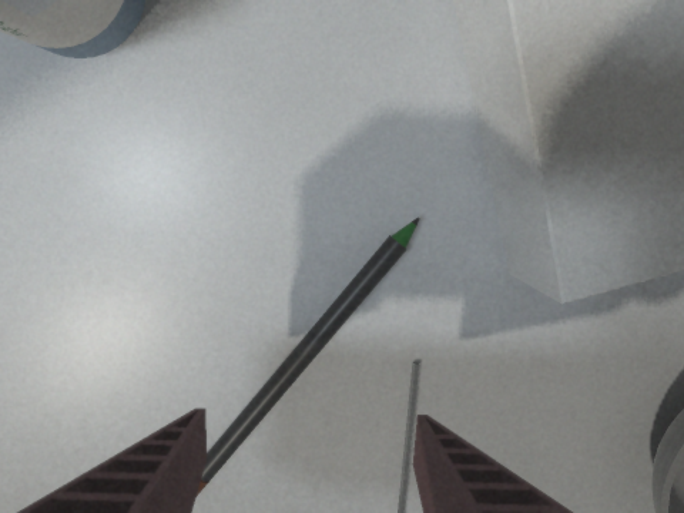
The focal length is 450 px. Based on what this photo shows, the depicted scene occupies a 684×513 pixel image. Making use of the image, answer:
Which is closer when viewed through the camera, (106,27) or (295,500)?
(106,27)

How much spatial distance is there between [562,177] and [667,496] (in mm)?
130

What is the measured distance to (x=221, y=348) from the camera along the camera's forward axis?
0.174 metres

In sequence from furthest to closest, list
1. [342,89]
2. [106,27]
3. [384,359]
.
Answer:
[384,359] > [342,89] > [106,27]

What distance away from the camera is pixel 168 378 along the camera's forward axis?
0.176 meters

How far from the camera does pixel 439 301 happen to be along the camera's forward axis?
177 mm

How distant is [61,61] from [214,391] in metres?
0.133

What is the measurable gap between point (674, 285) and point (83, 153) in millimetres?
230

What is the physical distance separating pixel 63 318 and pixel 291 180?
0.104m

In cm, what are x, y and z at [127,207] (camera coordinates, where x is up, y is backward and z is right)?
(1.8, -16.0, -7.9)

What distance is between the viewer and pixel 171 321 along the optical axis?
0.171 metres

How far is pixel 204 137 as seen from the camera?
0.515 ft

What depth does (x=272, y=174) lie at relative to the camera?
162mm

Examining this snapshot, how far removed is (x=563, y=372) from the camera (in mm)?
187

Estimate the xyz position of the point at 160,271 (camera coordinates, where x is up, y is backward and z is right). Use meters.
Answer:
(-0.006, -0.166, -0.069)

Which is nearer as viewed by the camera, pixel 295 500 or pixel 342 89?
pixel 342 89

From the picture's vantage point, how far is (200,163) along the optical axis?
159 mm
